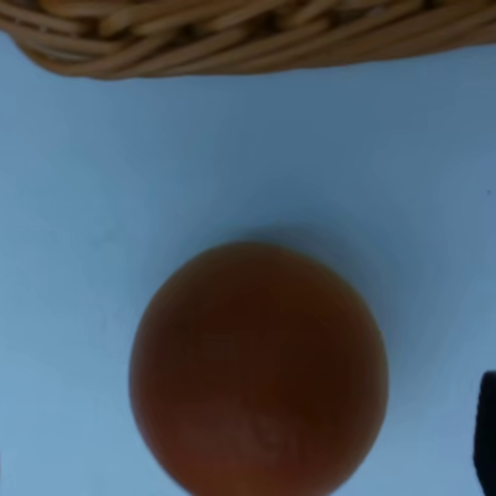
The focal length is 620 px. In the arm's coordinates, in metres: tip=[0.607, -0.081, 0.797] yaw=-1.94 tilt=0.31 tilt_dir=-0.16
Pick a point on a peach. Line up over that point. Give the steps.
Peach: at (260, 366)
Going straight down, the gripper lands at: (238, 385)
Gap right in the picture: about 0.005 m
Gap up in the picture: about 0.004 m
Picture right, in the arm's axes = (cos(yaw), sin(yaw)) = (cos(-1.94), sin(-1.94)) = (-0.361, -0.933)
Picture up, in the arm's axes = (-sin(yaw), cos(yaw)) = (0.933, -0.361)
Move = gap right * picture right + gap up * picture up = 0.005 * (-0.361, -0.933) + 0.004 * (0.933, -0.361) = (0.002, -0.006) m
Target = tip + move = (0.607, -0.081) + (0.002, -0.006) = (0.609, -0.087) m
Length of the move = sqrt(0.002^2 + (-0.006)^2) = 0.006 m
Lined up before the move (within 0.02 m)? 0.006 < 0.02, so yes
